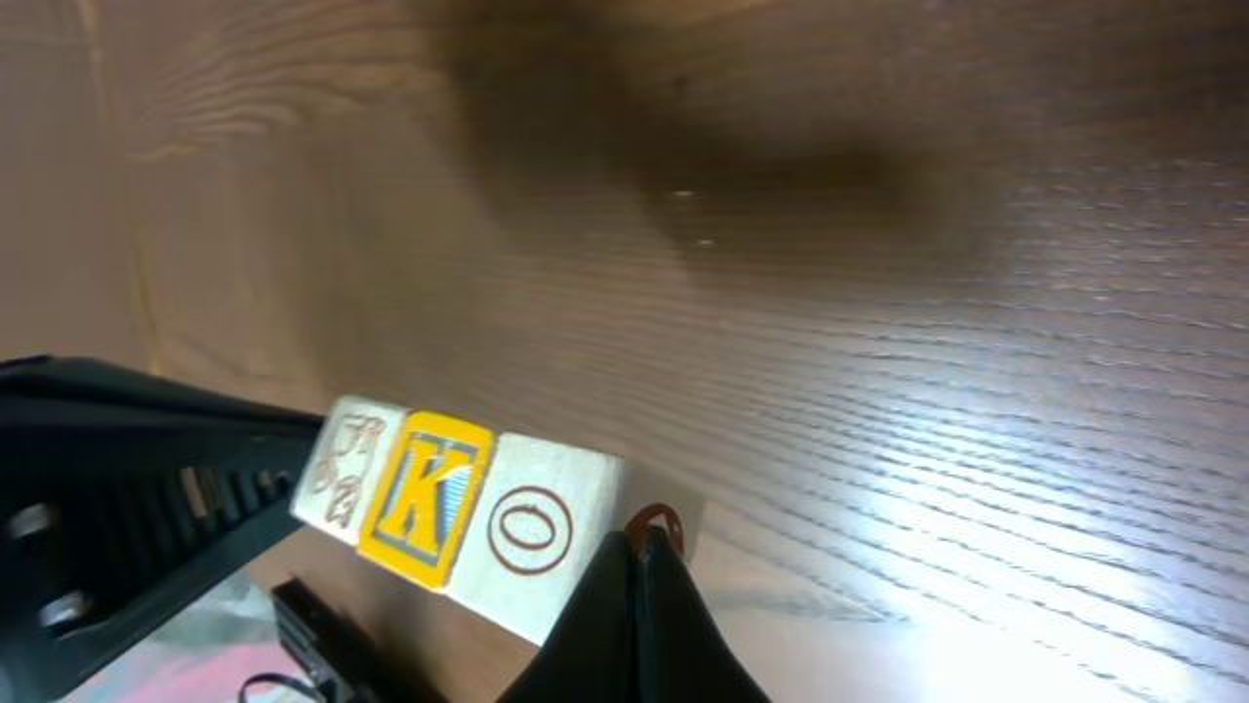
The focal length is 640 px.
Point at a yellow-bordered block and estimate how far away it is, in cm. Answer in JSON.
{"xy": [418, 516], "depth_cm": 12.8}
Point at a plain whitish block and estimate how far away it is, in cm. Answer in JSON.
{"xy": [354, 448], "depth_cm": 14.8}
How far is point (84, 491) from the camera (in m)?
0.131
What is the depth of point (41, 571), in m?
0.130
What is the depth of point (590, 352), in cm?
25.9
